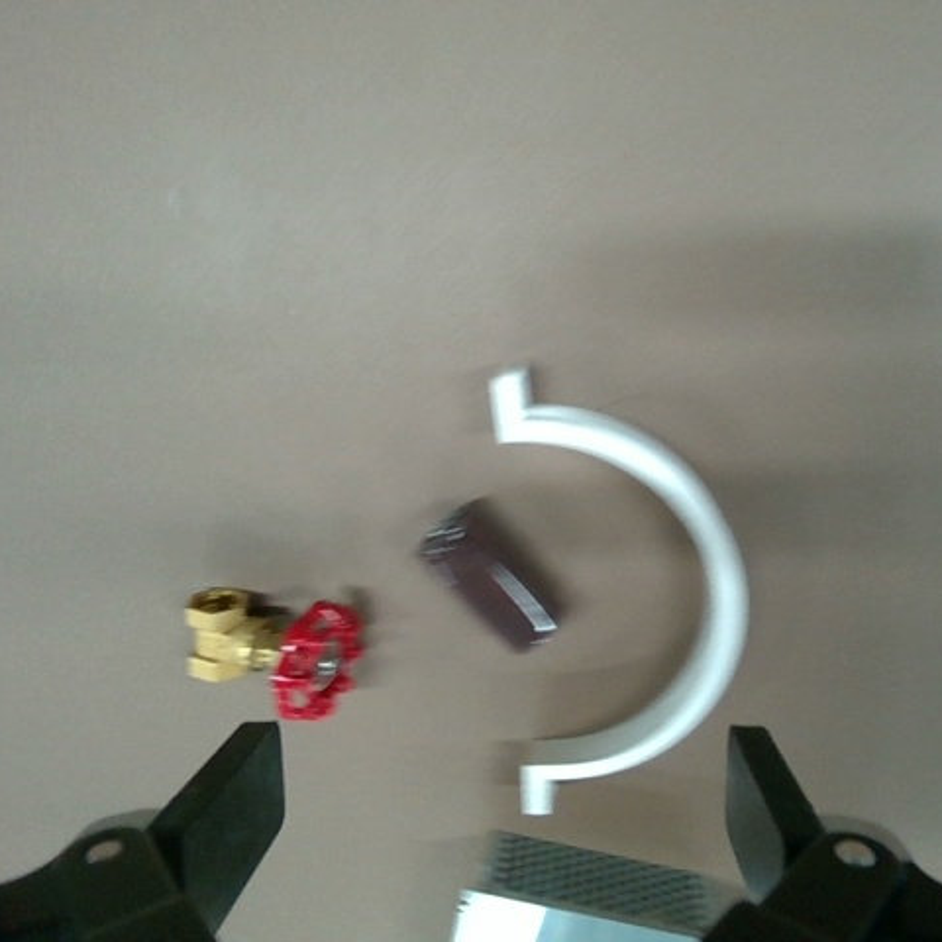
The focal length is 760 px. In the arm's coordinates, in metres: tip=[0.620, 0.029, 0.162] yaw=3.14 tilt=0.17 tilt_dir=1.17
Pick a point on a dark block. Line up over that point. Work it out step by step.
Dark block: pixel (487, 575)
Where the gripper would land: (553, 529)
Offset right in the image ≈ -0.025 m
Offset up in the image ≈ -0.011 m
Image right, in the arm's axes = (cos(yaw), sin(yaw)) = (cos(3.14), sin(3.14)) = (-1.000, 0.002)
Image up, in the arm's axes = (-sin(yaw), cos(yaw)) = (-0.002, -1.000)
Move = offset right × image right + offset up × image up = -0.025 × (-1.000, 0.002) + (-0.011) × (-0.002, -1.000) = (0.025, 0.011) m
Target = tip + move = (0.620, 0.029) + (0.025, 0.011) = (0.645, 0.040) m
Length of the move = √(0.025² + 0.011²) = 0.027 m
Lined up already (within 0.02 m)? 0.027 ≥ 0.02, so no
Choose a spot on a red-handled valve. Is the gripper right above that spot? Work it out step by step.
Red-handled valve: pixel (291, 650)
Where the gripper would land: (553, 529)
Offset right in the image ≈ -0.103 m
Offset up in the image ≈ -0.037 m
Image right, in the arm's axes = (cos(yaw), sin(yaw)) = (cos(3.14), sin(3.14)) = (-1.000, 0.002)
Image up, in the arm's axes = (-sin(yaw), cos(yaw)) = (-0.002, -1.000)
Move = offset right × image right + offset up × image up = -0.103 × (-1.000, 0.002) + (-0.037) × (-0.002, -1.000) = (0.103, 0.037) m
Target = tip + move = (0.620, 0.029) + (0.103, 0.037) = (0.723, 0.066) m
Length of the move = √(0.103² + 0.037²) = 0.109 m
Lined up (within 0.02 m)? 0.109 ≥ 0.02, so no
